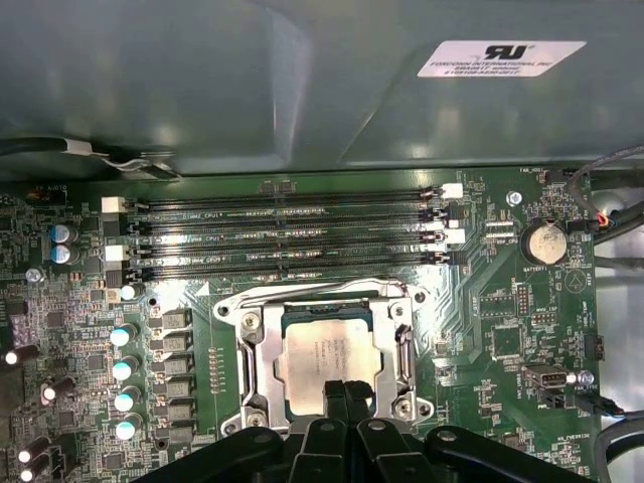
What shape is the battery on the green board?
The battery is round, like a coin.
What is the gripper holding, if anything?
Nothing that can be seen
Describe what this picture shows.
A black gripper reaches over a green computer motherboard with a processor in a silver metal socket frame, a row of long memory slots and a coin battery, all inside a grey metal case.
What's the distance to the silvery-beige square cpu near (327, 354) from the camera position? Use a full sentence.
The camera is separated from the silvery-beige square cpu near (327, 354) by 18.4 centimetres.
